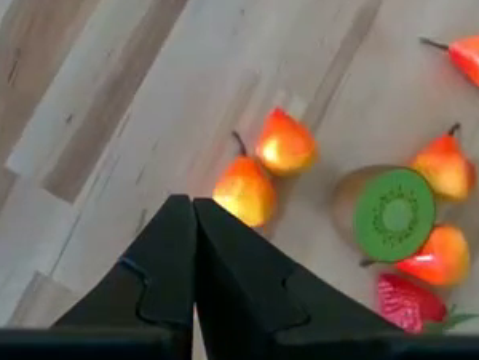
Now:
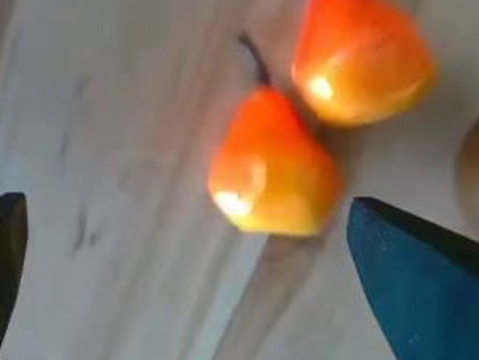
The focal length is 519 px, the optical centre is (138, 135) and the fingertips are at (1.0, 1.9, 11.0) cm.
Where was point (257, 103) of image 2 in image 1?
[240, 162]
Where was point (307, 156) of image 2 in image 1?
[262, 182]
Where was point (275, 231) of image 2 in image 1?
[245, 213]
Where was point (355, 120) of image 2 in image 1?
[284, 168]
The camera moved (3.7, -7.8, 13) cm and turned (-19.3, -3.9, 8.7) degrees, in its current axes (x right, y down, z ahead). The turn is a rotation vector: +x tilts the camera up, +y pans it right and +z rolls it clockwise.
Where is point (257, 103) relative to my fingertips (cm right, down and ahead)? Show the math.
Same point in image 1: (240, 162)
Lens distortion: small
Corrected for the turn = (240, 162) rotated by (19.3, 3.9, -8.7) degrees = (272, -37)
Disparity in y = -37 - 103 = -140 px
Pixels from centre = -37 - 135 = -172 px
Depth = (focal length × move down - pixels from centre × move ahead) / disparity = (519 × (-7.8) - (-172) × 13) / (-140) = (-4048.2 - (-2236)) / (-140) = -1812.2 / (-140) = 12.9 cm
Right of the camera = (x - centre x) × depth / focal length = (257 - 138) × 12.9 / 519 = 3.0 cm
Down from the camera = (y - centre y) × depth / focal length = (103 - 135) × 12.9 / 519 = -0.8 cm
Offset = (right, down, depth) - fingertips = (3.0, -0.8, 12.9) - (1.0, 1.9, 11.0) = (2.0, -2.7, 1.9) cm
Between the fingers? no
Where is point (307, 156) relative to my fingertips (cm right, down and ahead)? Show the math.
Same point in image 1: (262, 182)
Lens distortion: small
Corrected for the turn = (262, 182) rotated by (19.3, 3.9, -8.7) degrees = (297, -19)
Disparity in y = -19 - 156 = -175 px
Pixels from centre = -19 - 135 = -154 px
Depth = (focal length × move down - pixels from centre × move ahead) / disparity = (519 × (-7.8) - (-154) × 13) / (-175) = (-4048.2 - (-2002)) / (-175) = -2046.2 / (-175) = 11.7 cm
Right of the camera = (x - centre x) × depth / focal length = (307 - 138) × 11.7 / 519 = 3.8 cm
Down from the camera = (y - centre y) × depth / focal length = (156 - 135) × 11.7 / 519 = 0.5 cm
Offset = (right, down, depth) - fingertips = (3.8, 0.5, 11.7) - (1.0, 1.9, 11.0) = (2.8, -1.4, 0.7) cm
Between the fingers? maybe
